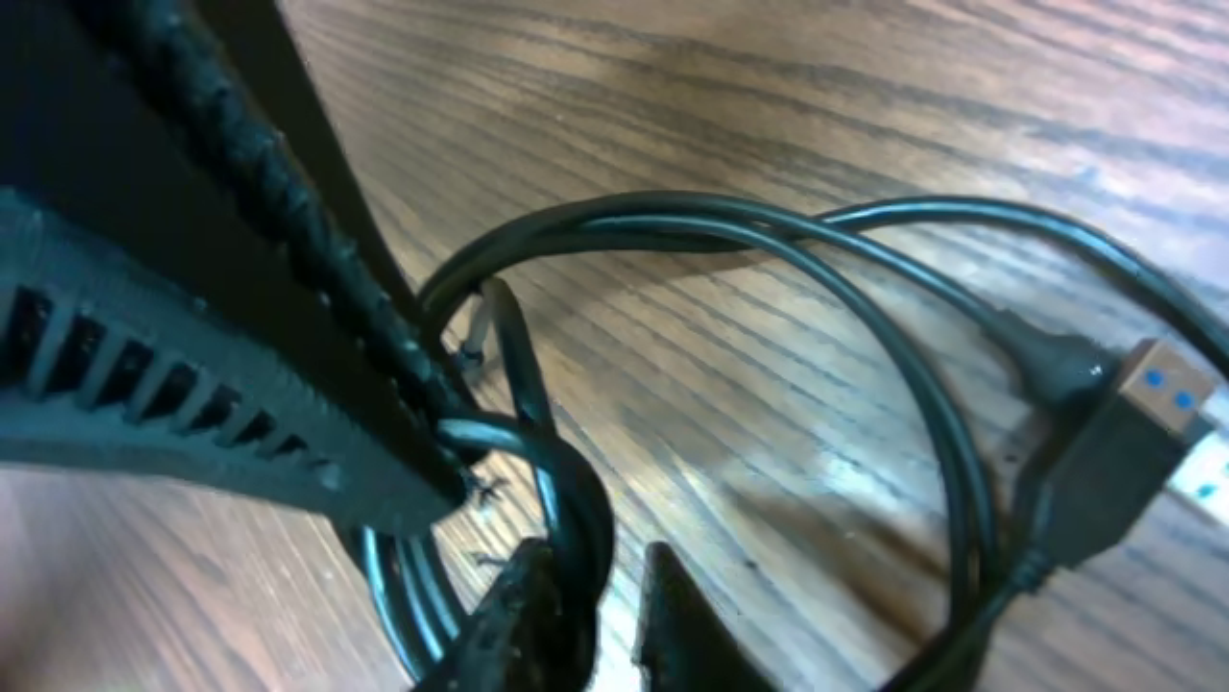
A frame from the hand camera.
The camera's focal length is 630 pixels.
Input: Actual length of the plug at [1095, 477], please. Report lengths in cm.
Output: 4.5 centimeters
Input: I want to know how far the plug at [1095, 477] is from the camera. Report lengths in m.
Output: 0.100 meters
